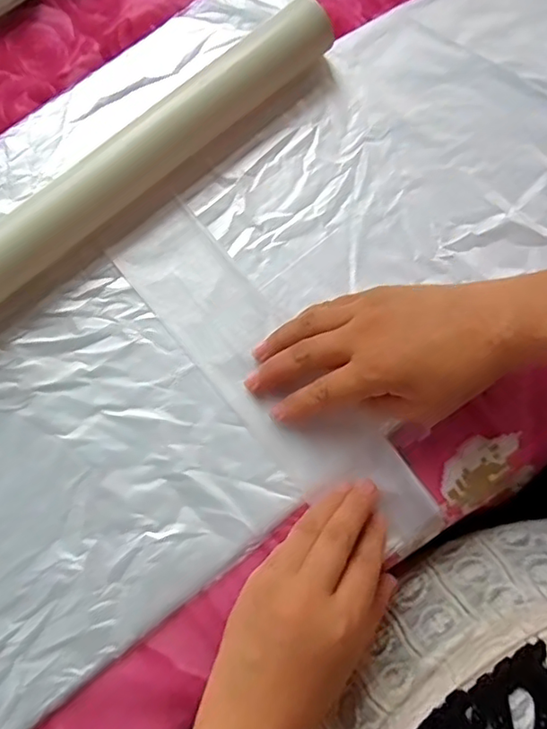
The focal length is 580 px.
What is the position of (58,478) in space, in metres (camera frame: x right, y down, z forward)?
(-0.133, 0.070, 0.358)

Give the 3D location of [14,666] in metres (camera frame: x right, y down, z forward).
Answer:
(-0.151, 0.175, 0.345)

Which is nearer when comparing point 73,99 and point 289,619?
point 289,619

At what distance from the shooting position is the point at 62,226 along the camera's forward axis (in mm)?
368

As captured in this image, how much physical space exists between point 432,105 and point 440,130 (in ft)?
0.061

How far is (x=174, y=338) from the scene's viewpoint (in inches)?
14.44

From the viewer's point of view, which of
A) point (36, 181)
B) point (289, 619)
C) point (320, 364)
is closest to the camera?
point (289, 619)

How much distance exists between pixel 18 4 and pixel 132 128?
12.9 centimetres

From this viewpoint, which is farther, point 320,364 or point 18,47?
point 18,47

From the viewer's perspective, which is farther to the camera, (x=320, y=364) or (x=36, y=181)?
(x=36, y=181)

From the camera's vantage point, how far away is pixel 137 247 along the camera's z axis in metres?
0.371

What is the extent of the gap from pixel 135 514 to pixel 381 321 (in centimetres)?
18.8

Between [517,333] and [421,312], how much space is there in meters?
0.049

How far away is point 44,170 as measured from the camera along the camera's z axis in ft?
1.211

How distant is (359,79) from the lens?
1.262 feet

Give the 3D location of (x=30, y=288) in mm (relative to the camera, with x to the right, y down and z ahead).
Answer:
(-159, -50, 366)

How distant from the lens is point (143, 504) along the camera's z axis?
0.358 metres

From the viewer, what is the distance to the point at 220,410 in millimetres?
365

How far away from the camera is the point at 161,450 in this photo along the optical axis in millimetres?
361

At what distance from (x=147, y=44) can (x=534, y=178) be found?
28.0 centimetres

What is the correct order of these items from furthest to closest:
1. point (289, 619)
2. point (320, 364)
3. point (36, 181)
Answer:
point (36, 181) → point (320, 364) → point (289, 619)

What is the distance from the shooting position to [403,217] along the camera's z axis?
378 millimetres

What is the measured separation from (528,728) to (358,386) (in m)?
0.157
